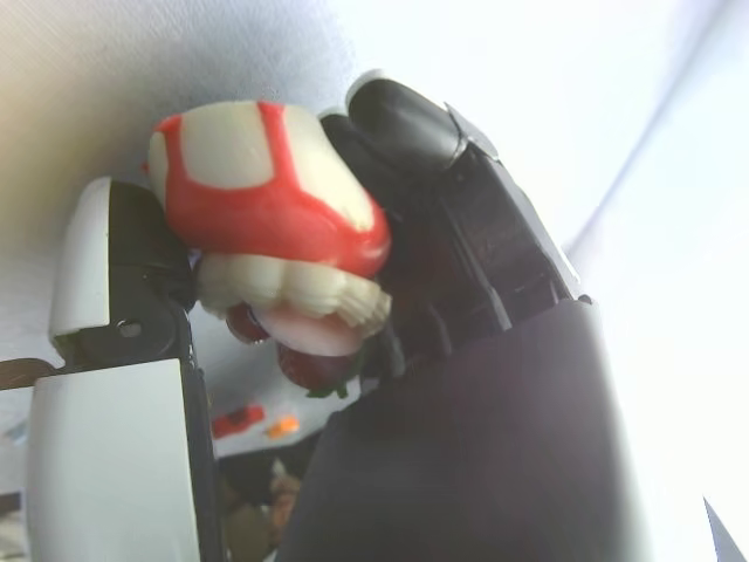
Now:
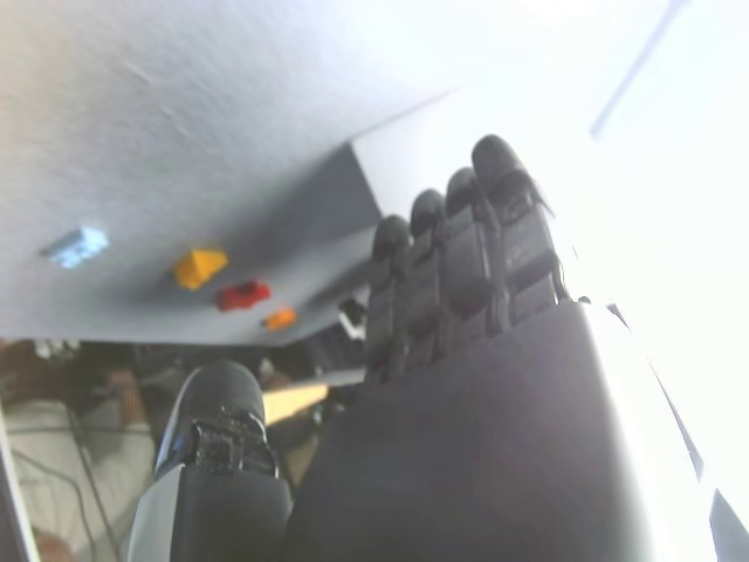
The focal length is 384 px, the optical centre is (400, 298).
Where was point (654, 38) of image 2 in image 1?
[634, 153]
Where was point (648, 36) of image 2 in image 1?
[628, 153]
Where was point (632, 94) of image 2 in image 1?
[620, 201]
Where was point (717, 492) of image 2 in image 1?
out of view
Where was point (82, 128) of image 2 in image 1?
[24, 344]
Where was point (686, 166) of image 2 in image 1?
[688, 270]
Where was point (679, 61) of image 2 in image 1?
[664, 173]
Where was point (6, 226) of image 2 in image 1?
out of view
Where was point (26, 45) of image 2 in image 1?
out of view
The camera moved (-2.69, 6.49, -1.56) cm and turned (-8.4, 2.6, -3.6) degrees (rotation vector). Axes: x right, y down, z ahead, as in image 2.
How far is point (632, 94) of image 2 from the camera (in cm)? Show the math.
In image 1: (620, 201)
Lens distortion: small
Without the rotation = (620, 201) rotated by (8.4, -2.6, 3.6) degrees = (614, 156)
Shift in y = 156 - 94 = 62 px
Pixels from centre = 156 - 298 = -142 px
Depth = (focal length * move down - pixels from centre * move ahead) / shift = (384 * 6.49 - (-142) * (-1.56)) / 62 = (2492.16 - 221.52) / 62 = 2270.64 / 62 = 36.6 cm
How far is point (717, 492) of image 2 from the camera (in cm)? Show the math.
In image 1: out of view, so can't triangulate
Depth: about 50.3 cm
